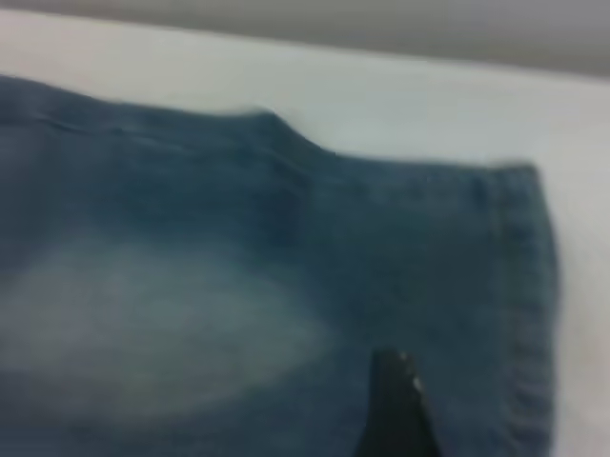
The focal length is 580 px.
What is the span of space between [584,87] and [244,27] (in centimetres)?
21.1

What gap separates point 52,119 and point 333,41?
0.588 ft

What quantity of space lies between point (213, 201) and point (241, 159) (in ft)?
0.091

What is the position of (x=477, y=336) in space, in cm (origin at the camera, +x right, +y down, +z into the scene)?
(7.8, 4.5, 25.4)

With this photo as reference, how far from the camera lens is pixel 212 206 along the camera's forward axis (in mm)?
298

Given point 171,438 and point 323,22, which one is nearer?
point 171,438

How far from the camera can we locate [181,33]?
1.133ft

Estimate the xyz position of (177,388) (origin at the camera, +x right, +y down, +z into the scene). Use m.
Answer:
(-0.055, 0.070, 0.263)

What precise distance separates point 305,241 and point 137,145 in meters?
0.111

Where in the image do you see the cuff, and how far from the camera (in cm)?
[519, 315], 25.6 cm

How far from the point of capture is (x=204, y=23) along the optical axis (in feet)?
1.282

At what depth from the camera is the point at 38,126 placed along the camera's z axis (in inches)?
13.06

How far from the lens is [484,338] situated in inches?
9.99

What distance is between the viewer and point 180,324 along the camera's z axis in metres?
0.275

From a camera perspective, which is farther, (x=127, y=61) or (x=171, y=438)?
(x=127, y=61)

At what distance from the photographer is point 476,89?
11.98 inches

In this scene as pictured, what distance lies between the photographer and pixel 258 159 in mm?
305
